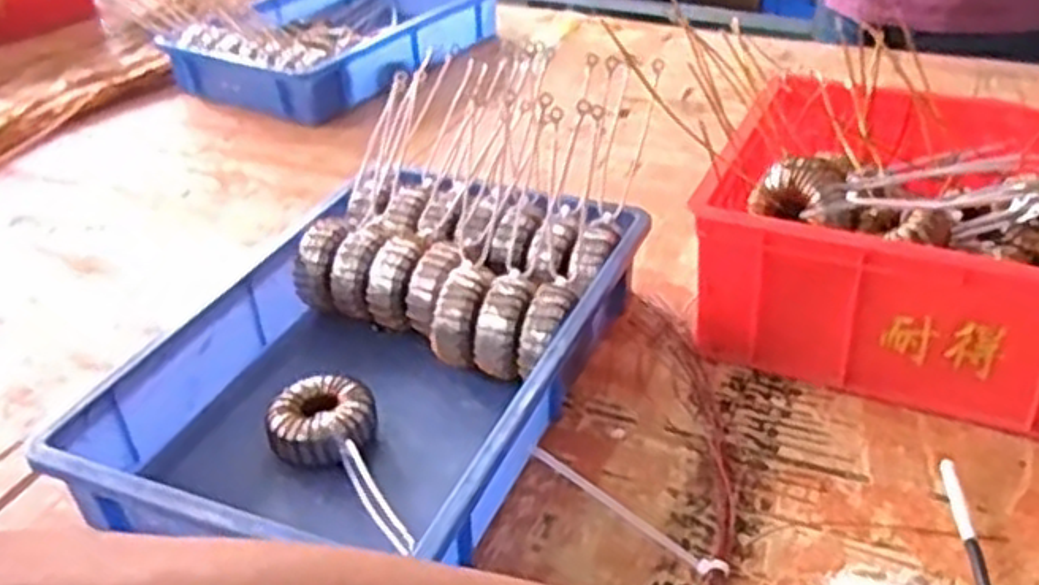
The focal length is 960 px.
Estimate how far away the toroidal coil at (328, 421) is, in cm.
71.4
